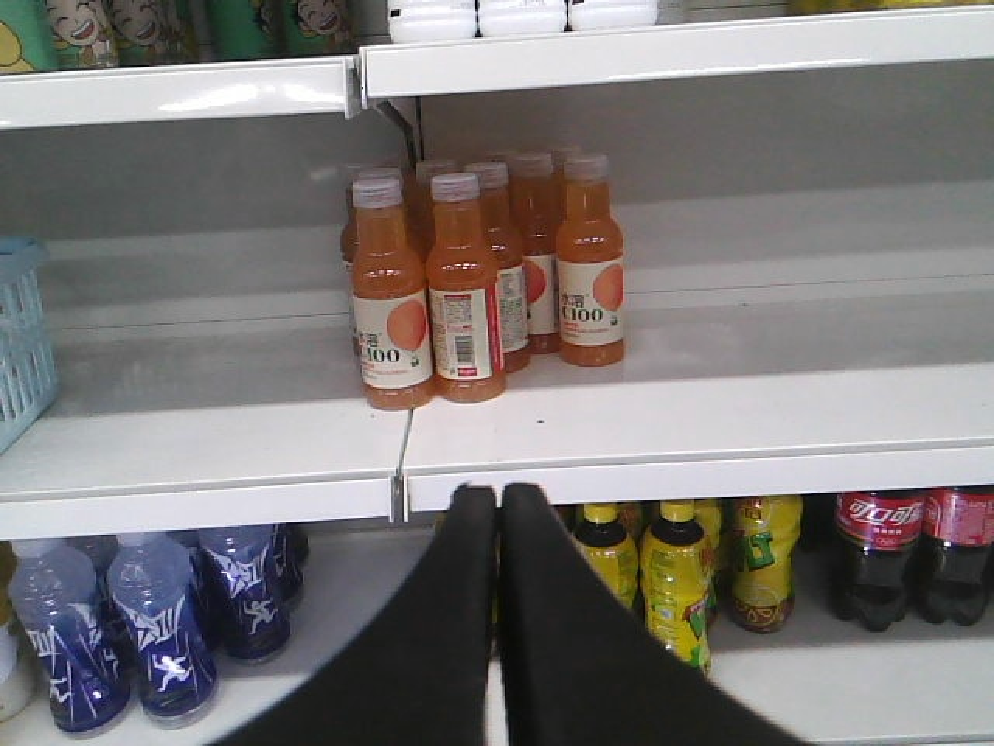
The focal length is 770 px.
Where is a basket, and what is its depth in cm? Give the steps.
Location: (24, 333)
Endpoints: (29, 238), (29, 428)
Apparent span = 428 - 238 = 190 px
Physical span ≈ 16.9 cm
Depth = focal length × physical span / apparent span = 770 × 16.9 / 190 = 68.5 cm
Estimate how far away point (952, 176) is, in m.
0.841
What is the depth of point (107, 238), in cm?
86.5
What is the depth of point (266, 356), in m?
0.820
